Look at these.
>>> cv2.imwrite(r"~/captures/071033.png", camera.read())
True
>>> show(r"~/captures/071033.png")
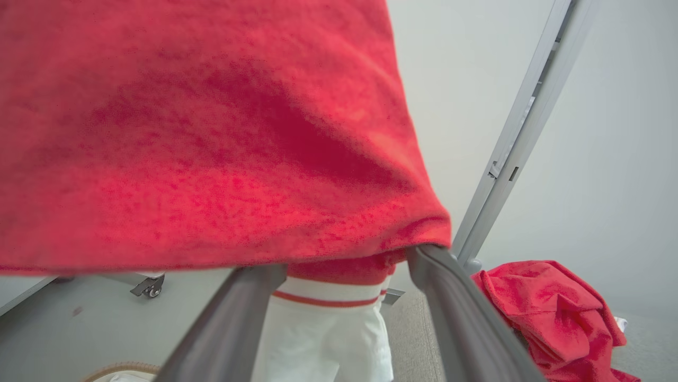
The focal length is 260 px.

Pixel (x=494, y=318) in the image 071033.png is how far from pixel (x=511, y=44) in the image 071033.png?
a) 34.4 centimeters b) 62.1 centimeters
b)
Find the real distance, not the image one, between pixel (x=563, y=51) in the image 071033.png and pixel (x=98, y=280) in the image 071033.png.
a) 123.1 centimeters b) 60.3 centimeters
a)
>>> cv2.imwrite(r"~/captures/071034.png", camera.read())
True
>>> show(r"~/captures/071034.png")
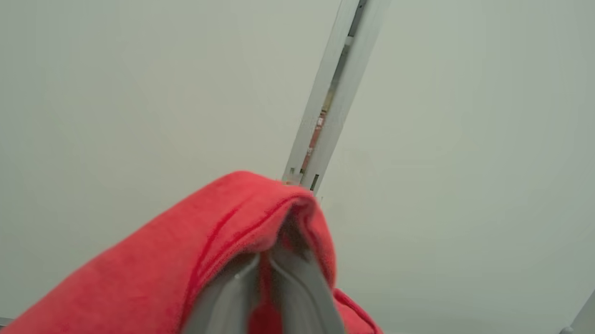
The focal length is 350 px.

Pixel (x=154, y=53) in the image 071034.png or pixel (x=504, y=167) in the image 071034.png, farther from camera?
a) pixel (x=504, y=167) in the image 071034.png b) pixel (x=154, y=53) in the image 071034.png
a)
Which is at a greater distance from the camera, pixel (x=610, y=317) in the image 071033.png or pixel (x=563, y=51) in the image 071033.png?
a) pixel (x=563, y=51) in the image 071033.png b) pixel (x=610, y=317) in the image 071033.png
a)
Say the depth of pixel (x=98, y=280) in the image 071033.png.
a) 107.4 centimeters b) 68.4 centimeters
b)
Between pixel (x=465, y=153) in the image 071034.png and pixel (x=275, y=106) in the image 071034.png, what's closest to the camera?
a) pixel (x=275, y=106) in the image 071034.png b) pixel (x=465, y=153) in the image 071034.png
a)
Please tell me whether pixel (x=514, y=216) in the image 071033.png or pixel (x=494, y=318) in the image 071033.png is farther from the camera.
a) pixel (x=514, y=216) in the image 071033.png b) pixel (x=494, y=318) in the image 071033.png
a)
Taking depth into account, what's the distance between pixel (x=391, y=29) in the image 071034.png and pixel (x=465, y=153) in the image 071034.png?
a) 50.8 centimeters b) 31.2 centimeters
b)
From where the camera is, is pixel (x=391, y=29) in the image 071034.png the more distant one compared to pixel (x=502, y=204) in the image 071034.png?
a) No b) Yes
a)
